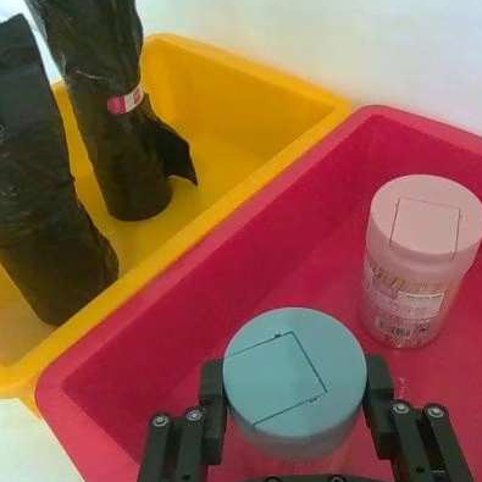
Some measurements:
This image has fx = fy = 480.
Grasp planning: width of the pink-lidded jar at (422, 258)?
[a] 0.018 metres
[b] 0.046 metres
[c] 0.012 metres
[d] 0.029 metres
[b] 0.046 metres
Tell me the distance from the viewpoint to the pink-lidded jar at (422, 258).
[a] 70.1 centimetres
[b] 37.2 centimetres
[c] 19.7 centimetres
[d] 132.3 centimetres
[c] 19.7 centimetres
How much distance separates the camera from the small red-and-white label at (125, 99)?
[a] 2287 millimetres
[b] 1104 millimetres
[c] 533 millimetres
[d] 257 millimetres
[d] 257 millimetres
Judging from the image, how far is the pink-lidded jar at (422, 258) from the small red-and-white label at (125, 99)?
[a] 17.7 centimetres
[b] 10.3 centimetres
[a] 17.7 centimetres
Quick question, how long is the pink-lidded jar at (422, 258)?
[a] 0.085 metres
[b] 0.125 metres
[a] 0.085 metres
